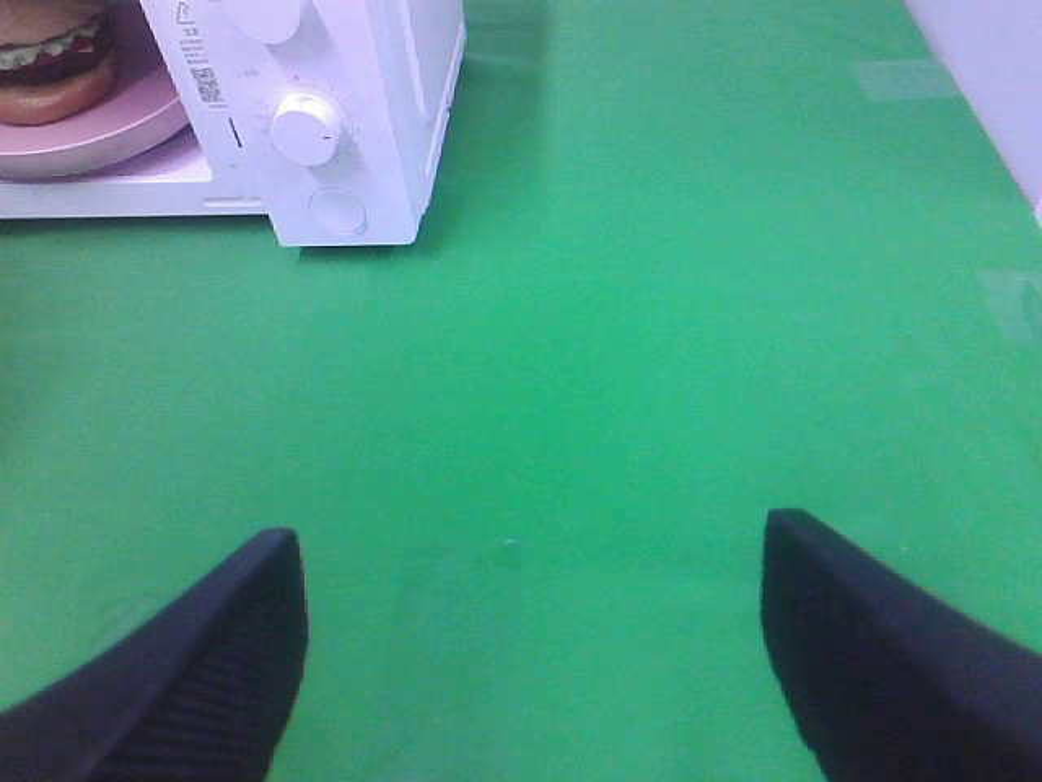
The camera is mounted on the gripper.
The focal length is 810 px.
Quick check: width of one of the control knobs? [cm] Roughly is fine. 4
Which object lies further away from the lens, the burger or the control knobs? burger
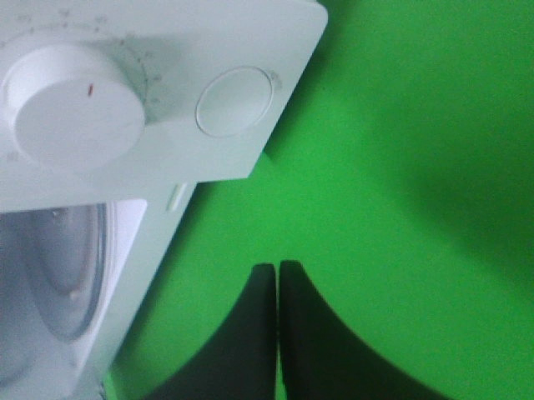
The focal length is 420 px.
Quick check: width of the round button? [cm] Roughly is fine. 3
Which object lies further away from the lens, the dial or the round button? round button
